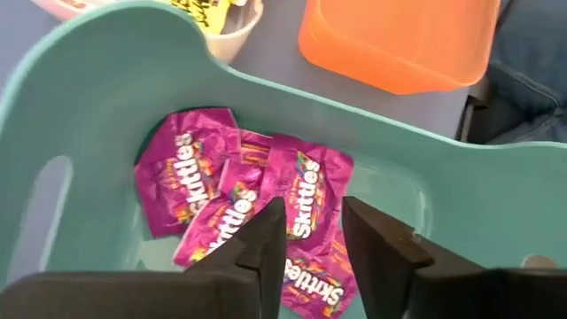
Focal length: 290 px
What is the distance between the camera and the green bin seen at (x=106, y=61)?
A: 11.0 cm B: 20.0 cm
-> A
What is the distance between the camera and the magenta packets seen at (x=306, y=191)?
A: 22.1 cm B: 11.8 cm C: 41.4 cm
-> A
What is the distance between the camera and the point at (x=128, y=200)?
A: 44.1 cm B: 9.4 cm C: 20.3 cm
-> C
